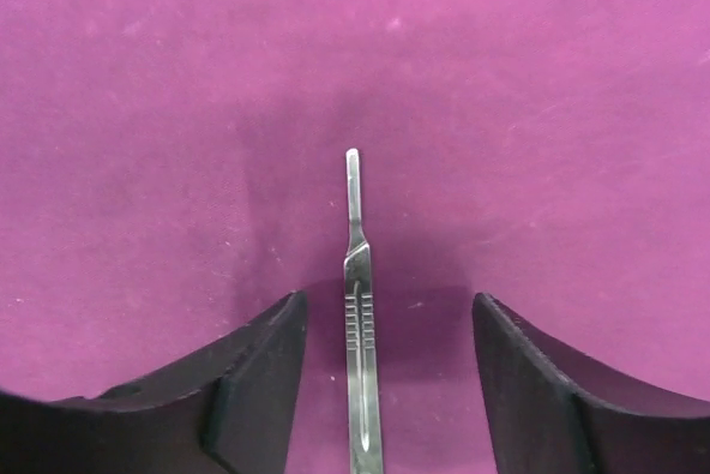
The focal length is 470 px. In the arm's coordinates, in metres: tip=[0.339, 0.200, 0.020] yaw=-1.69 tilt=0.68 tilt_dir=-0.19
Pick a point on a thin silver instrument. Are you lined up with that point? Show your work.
Thin silver instrument: at (357, 288)
Going straight down, the gripper lands at: (388, 299)
Offset right in the image: about -0.011 m
Offset up in the image: about 0.004 m
Image right, in the arm's axes = (cos(yaw), sin(yaw)) = (cos(-1.69), sin(-1.69)) = (-0.119, -0.993)
Image up, in the arm's axes = (-sin(yaw), cos(yaw)) = (0.993, -0.119)
Move = offset right * image right + offset up * image up = -0.011 * (-0.119, -0.993) + 0.004 * (0.993, -0.119) = (0.005, 0.010) m
Goal = tip + move = (0.339, 0.200) + (0.005, 0.010) = (0.344, 0.210) m
Length of the move = sqrt(0.005^2 + 0.010^2) = 0.011 m
Lined up (within 0.02 m)? 0.011 < 0.02, so yes
